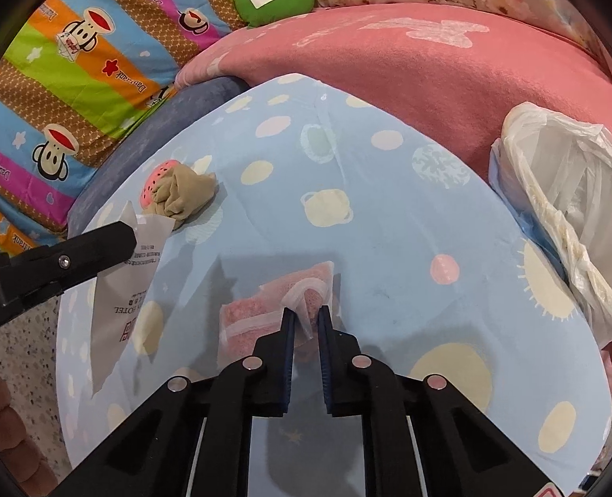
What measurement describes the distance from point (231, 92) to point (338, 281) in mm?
689

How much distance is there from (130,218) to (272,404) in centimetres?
10.4

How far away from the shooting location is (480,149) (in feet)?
0.886

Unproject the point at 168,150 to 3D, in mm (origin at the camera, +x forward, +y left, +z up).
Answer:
(358, 241, 174)

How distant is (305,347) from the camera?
0.134 m

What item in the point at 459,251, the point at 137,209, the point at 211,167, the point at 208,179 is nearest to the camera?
the point at 459,251

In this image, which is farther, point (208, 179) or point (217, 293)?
point (208, 179)

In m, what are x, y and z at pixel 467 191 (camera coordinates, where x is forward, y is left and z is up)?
(0.146, -0.117, 0.042)

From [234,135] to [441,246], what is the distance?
0.276 meters

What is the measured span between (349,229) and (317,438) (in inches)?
5.22

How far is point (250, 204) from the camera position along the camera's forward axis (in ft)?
0.677

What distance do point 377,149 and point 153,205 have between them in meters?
0.221

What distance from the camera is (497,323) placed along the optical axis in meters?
0.102

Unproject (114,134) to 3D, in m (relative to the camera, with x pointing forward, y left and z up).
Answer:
(0.644, 0.730, 0.444)

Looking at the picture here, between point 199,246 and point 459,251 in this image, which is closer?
point 459,251

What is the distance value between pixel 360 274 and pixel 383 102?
332mm

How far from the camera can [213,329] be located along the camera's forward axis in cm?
16.0

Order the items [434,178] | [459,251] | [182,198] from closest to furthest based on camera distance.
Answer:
[459,251] < [434,178] < [182,198]

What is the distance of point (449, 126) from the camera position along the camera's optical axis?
0.919ft

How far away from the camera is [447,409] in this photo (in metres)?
0.052

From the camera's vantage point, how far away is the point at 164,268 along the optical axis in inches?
8.23

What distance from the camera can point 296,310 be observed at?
11.9 cm

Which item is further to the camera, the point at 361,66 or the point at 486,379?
the point at 361,66
